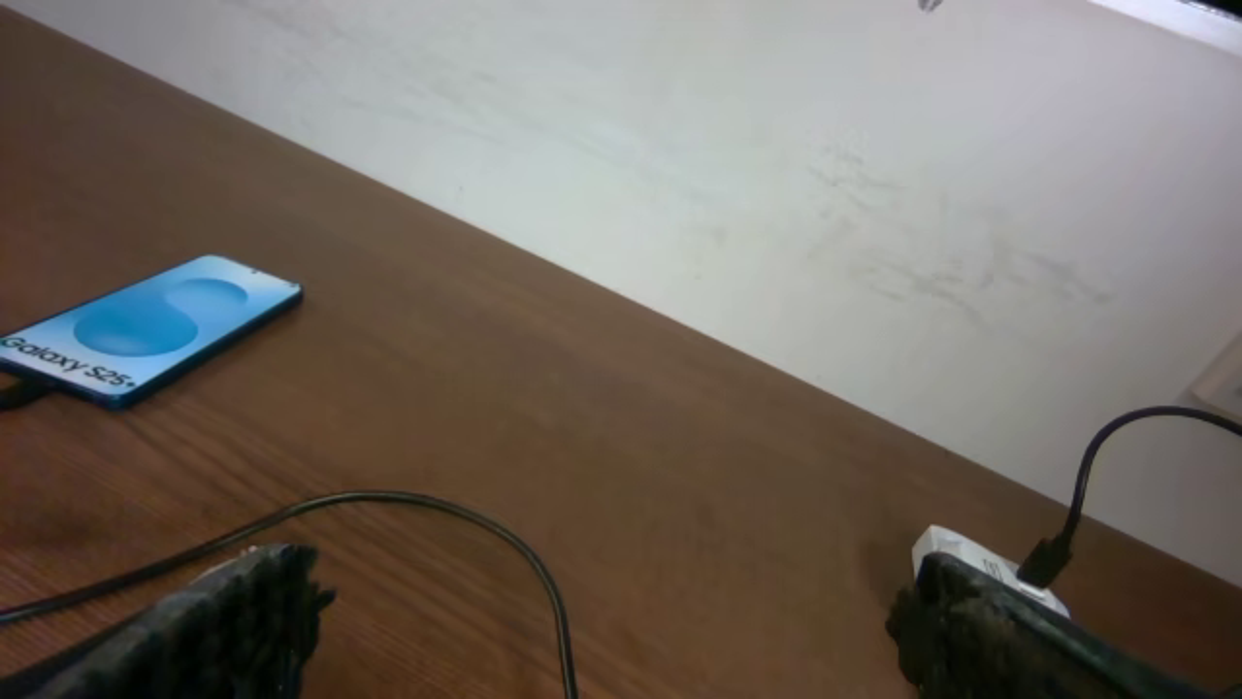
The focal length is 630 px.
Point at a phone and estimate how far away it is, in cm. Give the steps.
Position in the image: (123, 342)
Endpoints: (42, 380), (287, 282)
Size in pixels = sqrt((287 - 42)^2 + (380 - 282)^2) = 264 px
True size: about 15.5 cm
Distance = focal length * true size / size in pixels = 630 * 15.5 / 264 = 37.0 cm
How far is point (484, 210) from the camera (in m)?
0.68
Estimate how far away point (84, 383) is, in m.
0.31
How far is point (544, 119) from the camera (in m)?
0.62
